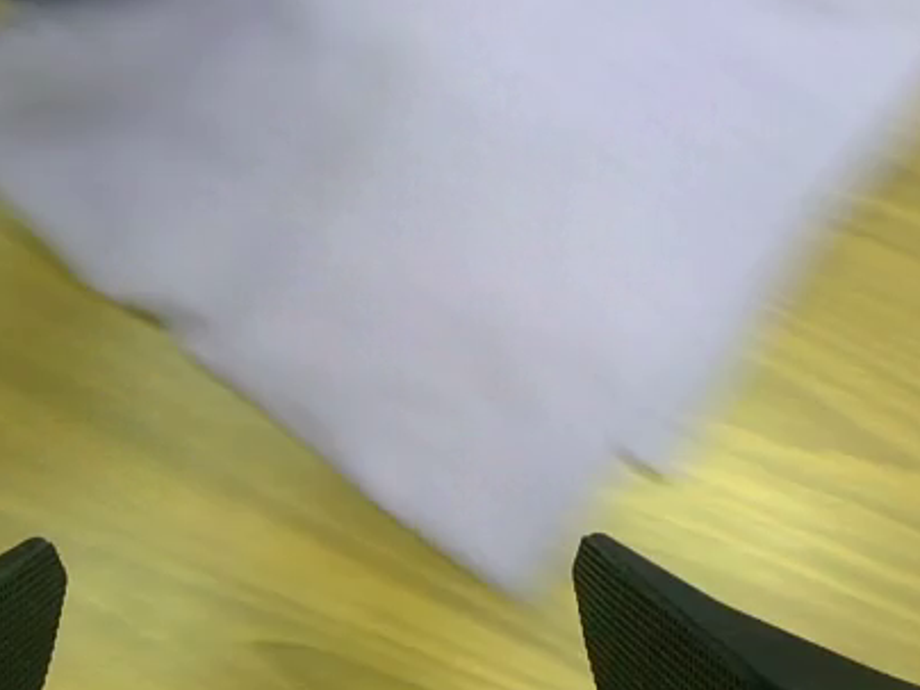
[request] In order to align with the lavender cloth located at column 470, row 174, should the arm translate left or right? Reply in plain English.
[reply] To line up with the lavender cloth located at column 470, row 174, the gripper must shift right.
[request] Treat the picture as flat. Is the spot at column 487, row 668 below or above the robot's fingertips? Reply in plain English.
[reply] The spot at column 487, row 668 appears below the robot's fingertips in the picture.
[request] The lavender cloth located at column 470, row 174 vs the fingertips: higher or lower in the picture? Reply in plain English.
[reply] In the picture, the lavender cloth located at column 470, row 174 appears higher than the fingertips.
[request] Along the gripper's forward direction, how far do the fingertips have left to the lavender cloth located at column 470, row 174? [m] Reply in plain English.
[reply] Looking down the gripper's axis, the fingertips are behind the lavender cloth located at column 470, row 174 by 0.152 m.
